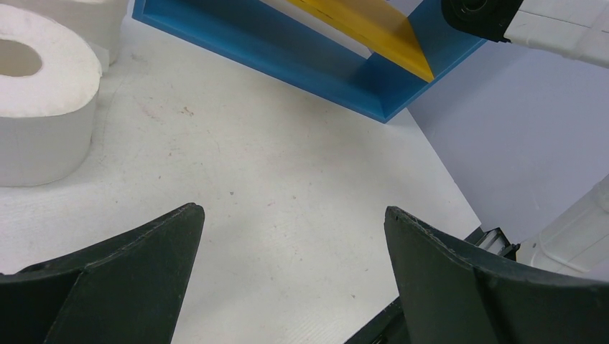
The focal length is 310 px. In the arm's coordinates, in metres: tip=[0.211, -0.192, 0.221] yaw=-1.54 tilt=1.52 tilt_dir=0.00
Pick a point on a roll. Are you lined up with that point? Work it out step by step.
Roll: at (49, 64)
Going straight down, the gripper lands at: (172, 302)
Gap right in the picture ≈ -0.154 m
Gap up in the picture ≈ 0.133 m
Picture right, in the arm's axes = (cos(yaw), sin(yaw)) = (cos(-1.54), sin(-1.54)) = (0.031, -1.000)
Picture up, in the arm's axes = (-sin(yaw), cos(yaw)) = (1.000, 0.031)
Move = gap right · picture right + gap up · picture up = -0.154 · (0.031, -1.000) + 0.133 · (1.000, 0.031) = (0.128, 0.158) m
Goal = tip + move = (0.211, -0.192) + (0.128, 0.158) = (0.339, -0.034) m
Length of the move = √(0.128² + 0.158²) = 0.203 m
Lined up (within 0.02 m)? 0.203 ≥ 0.02, so no
